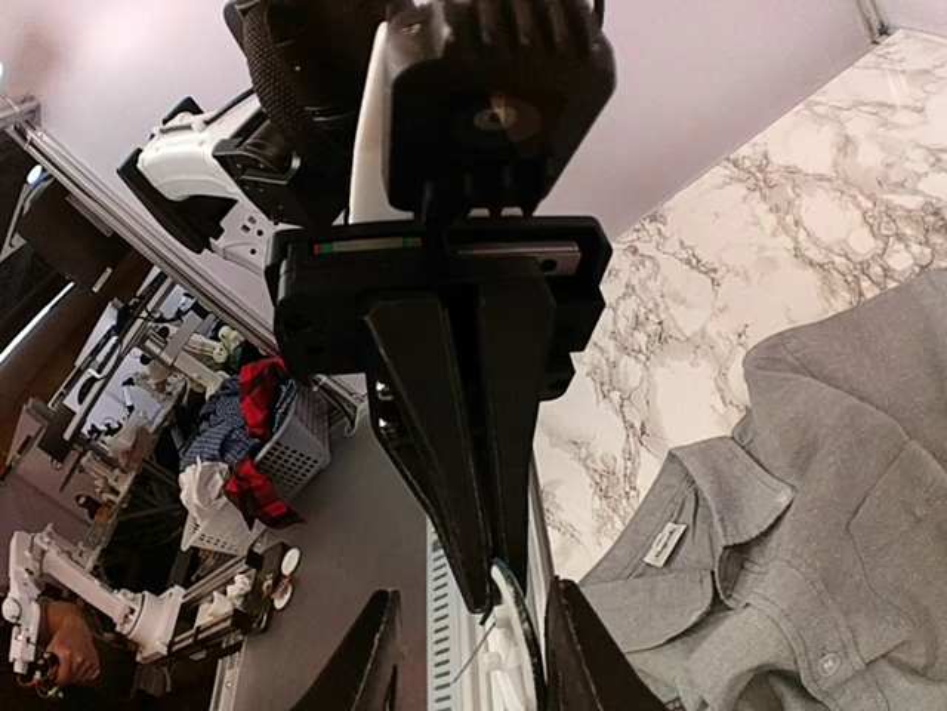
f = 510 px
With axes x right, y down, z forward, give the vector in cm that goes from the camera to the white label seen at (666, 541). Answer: (13.6, 12.5, 30.5)
